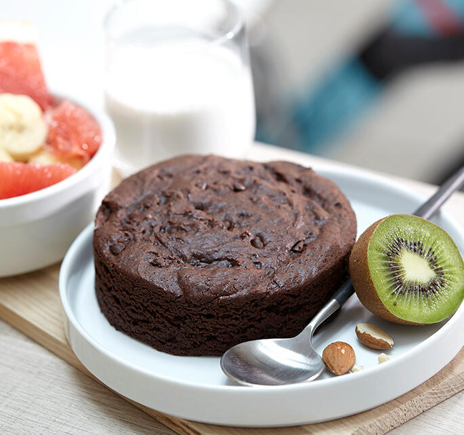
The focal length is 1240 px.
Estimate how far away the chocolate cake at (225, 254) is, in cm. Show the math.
Opposite edges: (93, 241), (355, 241)
Actual span ≈ 11.7 cm
Span in the image = 355 − 93 = 262 px
Distance = focal length × actual span / span in the image = 1240 × 11.7 / 262 = 55.4 cm
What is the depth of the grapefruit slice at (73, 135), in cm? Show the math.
Opposite edges: (67, 100), (67, 162)
Actual span ≈ 3.2 cm
Span in the image = 162 − 100 = 62 px
Distance = focal length × actual span / span in the image = 1240 × 3.2 / 62 = 64.0 cm
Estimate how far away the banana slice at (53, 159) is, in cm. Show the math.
Opposite edges: (31, 156), (86, 163)
Actual span ≈ 2.8 cm
Span in the image = √((86 − 31)² + (163 − 156)²) = 55 px
Distance = focal length × actual span / span in the image = 1240 × 2.8 / 55 = 63.1 cm
